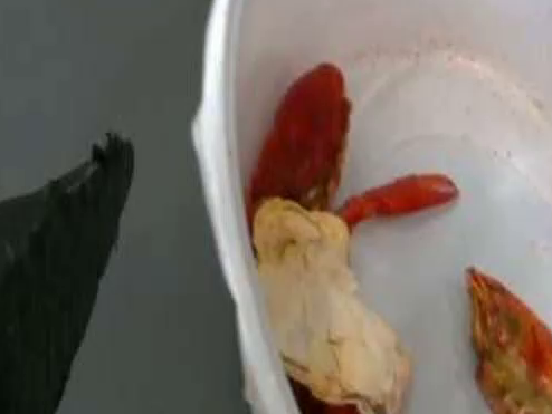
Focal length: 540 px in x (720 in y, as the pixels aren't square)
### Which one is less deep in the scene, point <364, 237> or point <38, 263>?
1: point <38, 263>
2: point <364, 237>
1: point <38, 263>

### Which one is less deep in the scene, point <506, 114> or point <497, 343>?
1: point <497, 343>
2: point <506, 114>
1: point <497, 343>

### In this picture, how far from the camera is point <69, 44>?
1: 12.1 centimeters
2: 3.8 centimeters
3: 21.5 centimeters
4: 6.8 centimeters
3: 21.5 centimeters

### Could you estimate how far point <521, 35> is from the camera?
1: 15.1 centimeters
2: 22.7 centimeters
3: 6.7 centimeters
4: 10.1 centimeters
2: 22.7 centimeters

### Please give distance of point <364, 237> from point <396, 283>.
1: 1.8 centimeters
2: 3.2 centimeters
1: 1.8 centimeters

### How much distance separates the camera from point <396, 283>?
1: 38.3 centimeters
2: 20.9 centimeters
2: 20.9 centimeters

